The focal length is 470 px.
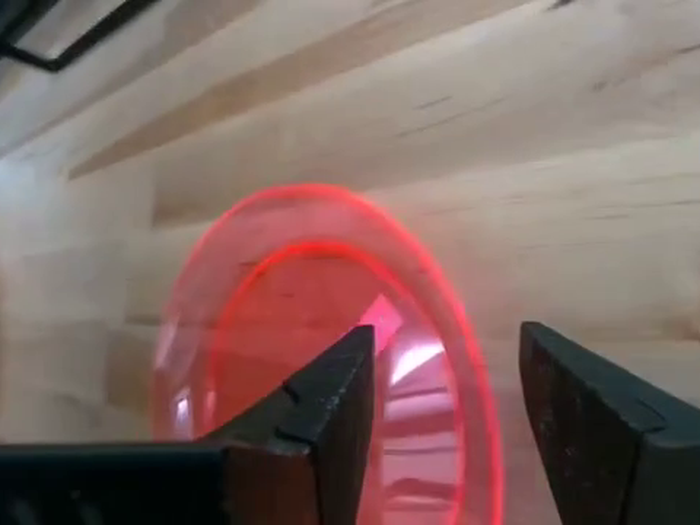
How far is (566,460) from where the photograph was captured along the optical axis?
7.6 cm

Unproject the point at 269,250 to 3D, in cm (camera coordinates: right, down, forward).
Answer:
(-3.1, -0.5, 18.8)

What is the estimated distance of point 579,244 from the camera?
0.357ft

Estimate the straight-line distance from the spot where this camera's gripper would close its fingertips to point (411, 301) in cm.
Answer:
3.5

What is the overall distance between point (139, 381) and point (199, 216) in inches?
3.63

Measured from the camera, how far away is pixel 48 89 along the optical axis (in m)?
0.378

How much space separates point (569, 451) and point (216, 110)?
20.0cm

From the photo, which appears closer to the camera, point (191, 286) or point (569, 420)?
point (569, 420)

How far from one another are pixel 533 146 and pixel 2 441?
439 millimetres

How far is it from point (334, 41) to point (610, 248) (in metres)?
0.122

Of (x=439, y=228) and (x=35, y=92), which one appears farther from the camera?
(x=35, y=92)

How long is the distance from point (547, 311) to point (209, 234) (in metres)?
0.153

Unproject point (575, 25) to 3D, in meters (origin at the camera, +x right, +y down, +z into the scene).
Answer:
(0.057, -0.060, 0.113)

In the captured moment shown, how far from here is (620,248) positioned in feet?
0.336

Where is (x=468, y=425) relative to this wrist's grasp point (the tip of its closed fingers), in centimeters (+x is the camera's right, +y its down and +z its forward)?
(0.9, 2.5, 1.8)

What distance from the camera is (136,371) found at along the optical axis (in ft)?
0.826

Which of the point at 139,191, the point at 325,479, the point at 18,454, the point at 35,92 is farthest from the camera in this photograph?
the point at 35,92

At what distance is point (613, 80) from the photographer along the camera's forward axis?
0.348 ft

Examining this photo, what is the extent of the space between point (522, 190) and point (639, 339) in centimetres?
4.6

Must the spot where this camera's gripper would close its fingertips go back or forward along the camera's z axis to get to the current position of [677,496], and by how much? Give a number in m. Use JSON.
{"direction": "back", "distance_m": 0.058}

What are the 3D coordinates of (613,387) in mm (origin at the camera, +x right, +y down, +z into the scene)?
(41, 19, 68)

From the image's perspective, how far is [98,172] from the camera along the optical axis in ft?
0.993

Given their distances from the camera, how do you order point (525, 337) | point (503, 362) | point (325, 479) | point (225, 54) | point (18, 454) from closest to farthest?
point (18, 454) → point (325, 479) → point (525, 337) → point (503, 362) → point (225, 54)

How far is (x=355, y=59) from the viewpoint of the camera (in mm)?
164

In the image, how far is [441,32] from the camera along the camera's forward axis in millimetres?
141

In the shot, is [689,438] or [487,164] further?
[487,164]

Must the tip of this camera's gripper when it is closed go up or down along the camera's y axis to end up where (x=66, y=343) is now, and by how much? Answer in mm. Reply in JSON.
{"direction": "down", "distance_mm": 32}
